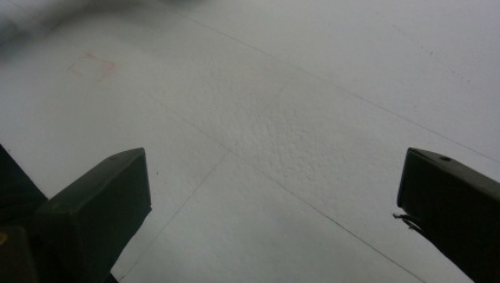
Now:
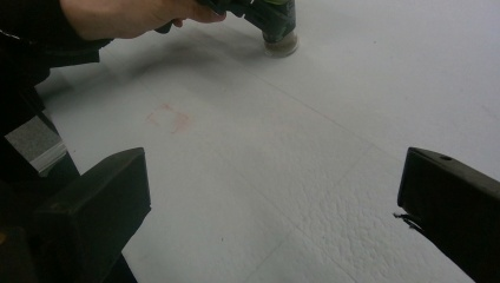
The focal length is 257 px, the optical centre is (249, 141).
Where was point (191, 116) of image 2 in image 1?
[118, 62]
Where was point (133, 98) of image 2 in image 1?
[51, 51]
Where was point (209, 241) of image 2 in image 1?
hidden
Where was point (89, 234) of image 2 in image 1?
on the gripper
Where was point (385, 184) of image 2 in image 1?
[312, 102]
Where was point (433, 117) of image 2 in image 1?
[355, 38]
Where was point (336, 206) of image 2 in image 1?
[268, 128]
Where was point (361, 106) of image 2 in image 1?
[290, 35]
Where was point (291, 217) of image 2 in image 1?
[225, 143]
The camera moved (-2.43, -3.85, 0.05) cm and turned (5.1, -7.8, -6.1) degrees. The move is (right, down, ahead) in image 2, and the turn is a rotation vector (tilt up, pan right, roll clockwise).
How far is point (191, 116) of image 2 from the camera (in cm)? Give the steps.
In image 1: (118, 62)
Lens distortion: small
Without the rotation = (118, 62) rotated by (-5.1, 7.8, 6.1) degrees = (169, 79)
Shift in y = 79 − 116 = -37 px
Pixels from centre = 79 − 141 = -62 px
Depth = (focal length × move down − pixels from centre × move ahead) ÷ shift = (257 × (-3.85) − (-62) × 0.05) ÷ (-37) = (-989.45 − (-3.1)) ÷ (-37) = -986.35 ÷ (-37) = 26.7 cm
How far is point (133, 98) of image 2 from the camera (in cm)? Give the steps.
In image 1: (51, 51)
Lens distortion: small
Without the rotation = (51, 51) rotated by (-5.1, 7.8, 6.1) degrees = (114, 66)
Shift in y = 66 − 98 = -32 px
Pixels from centre = 66 − 141 = -75 px
Depth = (focal length × move down − pixels from centre × move ahead) ÷ shift = (257 × (-3.85) − (-75) × 0.05) ÷ (-32) = (-989.45 − (-3.75)) ÷ (-32) = -985.7 ÷ (-32) = 30.8 cm
